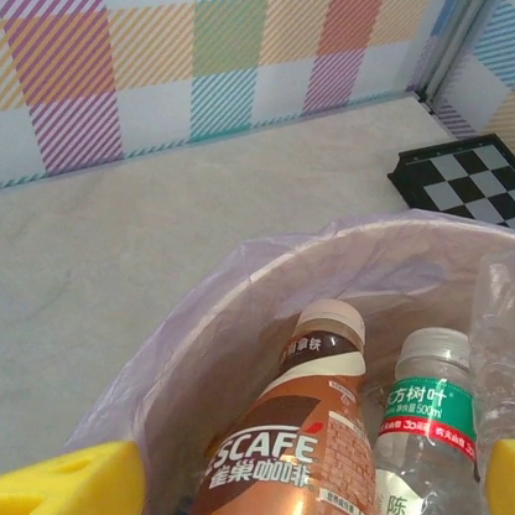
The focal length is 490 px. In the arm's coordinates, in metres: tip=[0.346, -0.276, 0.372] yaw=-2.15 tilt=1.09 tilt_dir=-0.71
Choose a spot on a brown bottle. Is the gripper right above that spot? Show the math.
Brown bottle: pixel (284, 508)
Going straight down, the gripper lands at: (270, 513)
Gap right in the picture ≈ 0.003 m
Gap up in the picture ≈ 0.002 m
Picture right, in the arm's axes = (cos(yaw), sin(yaw)) = (cos(-2.15), sin(-2.15)) = (-0.547, -0.837)
Picture up, in the arm's axes = (-sin(yaw), cos(yaw)) = (0.837, -0.547)
Move = gap right × picture right + gap up × picture up = 0.003 × (-0.547, -0.837) + 0.002 × (0.837, -0.547) = (0.000, -0.004) m
New position = tip + move = (0.346, -0.276) + (0.000, -0.004) = (0.346, -0.280) m
Length of the move = √(0.000² + (-0.004)²) = 0.004 m
Lined up (within 0.02 m)? 0.004 < 0.02, so yes
